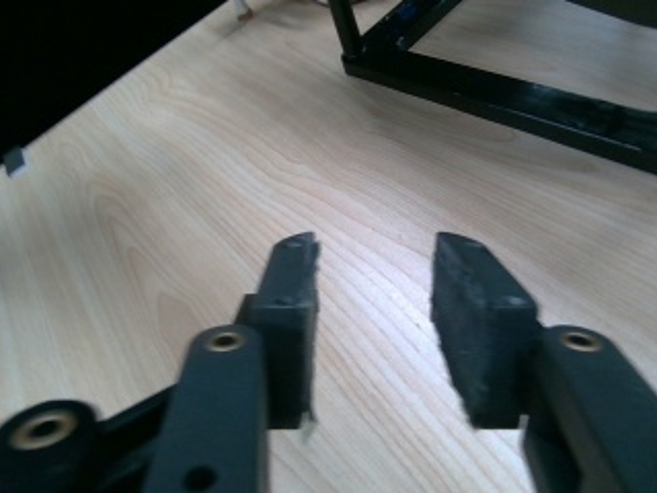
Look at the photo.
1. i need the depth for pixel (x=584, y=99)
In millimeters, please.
Somewhere near 249mm.
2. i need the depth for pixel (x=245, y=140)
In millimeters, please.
Somewhere near 357mm.
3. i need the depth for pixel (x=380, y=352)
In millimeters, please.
Somewhere near 217mm.
